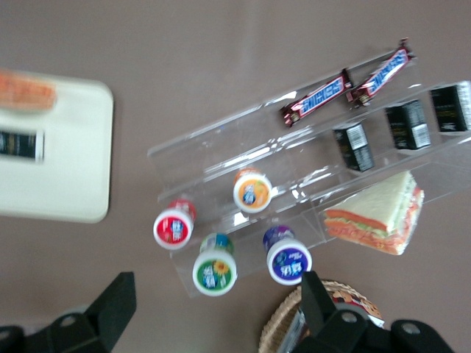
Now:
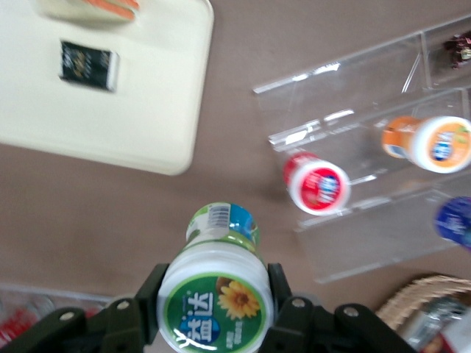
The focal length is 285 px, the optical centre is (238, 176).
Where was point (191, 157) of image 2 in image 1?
[107, 207]
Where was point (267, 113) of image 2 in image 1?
[163, 168]
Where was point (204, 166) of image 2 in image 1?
[120, 211]
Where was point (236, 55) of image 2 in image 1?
[134, 127]
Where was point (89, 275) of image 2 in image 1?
[34, 308]
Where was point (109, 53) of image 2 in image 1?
[35, 135]
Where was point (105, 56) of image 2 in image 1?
[31, 138]
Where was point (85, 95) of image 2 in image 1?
[20, 165]
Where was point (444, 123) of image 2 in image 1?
[246, 180]
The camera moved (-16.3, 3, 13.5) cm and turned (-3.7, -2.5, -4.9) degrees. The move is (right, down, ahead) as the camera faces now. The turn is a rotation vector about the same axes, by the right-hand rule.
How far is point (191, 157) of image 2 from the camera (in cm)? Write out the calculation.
In image 1: (107, 207)
Lens distortion: small
Without the rotation = (107, 207) rotated by (3.7, 2.5, 4.9) degrees = (121, 178)
Disparity in x = 121 - 191 = -70 px
Pixels from centre = 121 - 238 = -117 px
Depth = (focal length * move right - pixels from centre * move ahead) / disparity = (285 * (-16.3) - (-117) * 13.5) / (-70) = (-4645.5 - (-1579.5)) / (-70) = -3066 / (-70) = 43.8 cm
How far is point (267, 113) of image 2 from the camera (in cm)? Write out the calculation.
In image 1: (163, 168)
Lens distortion: small
Without the rotation = (163, 168) rotated by (3.7, 2.5, 4.9) degrees = (178, 144)
Disparity in x = 178 - 267 = -89 px
Pixels from centre = 178 - 238 = -60 px
Depth = (focal length * move right - pixels from centre * move ahead) / disparity = (285 * (-16.3) - (-60) * 13.5) / (-89) = (-4645.5 - (-810)) / (-89) = -3835.5 / (-89) = 43.1 cm
